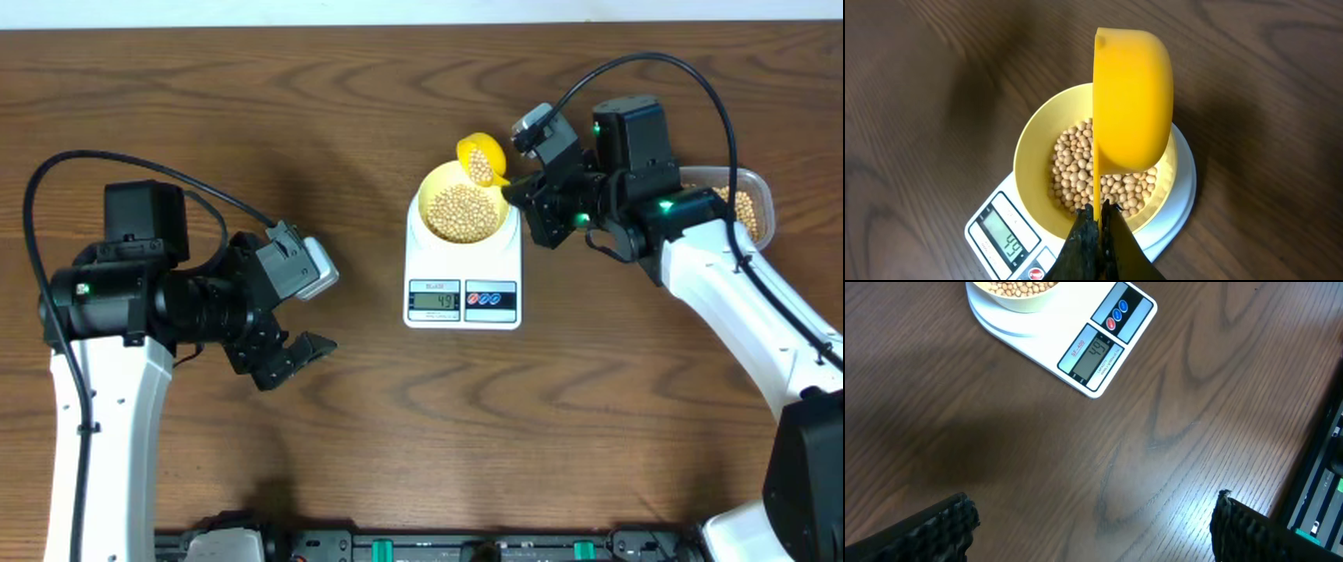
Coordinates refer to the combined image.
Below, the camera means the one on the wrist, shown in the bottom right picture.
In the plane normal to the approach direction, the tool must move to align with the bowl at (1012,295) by 8.4 cm to the left and 7.6 cm up.
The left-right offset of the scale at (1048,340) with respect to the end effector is 5.5 cm to the left.
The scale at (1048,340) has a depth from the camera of 29.7 cm.
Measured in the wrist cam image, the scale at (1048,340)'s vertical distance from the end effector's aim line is 2.8 cm up.
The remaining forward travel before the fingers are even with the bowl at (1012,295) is 21.4 cm.
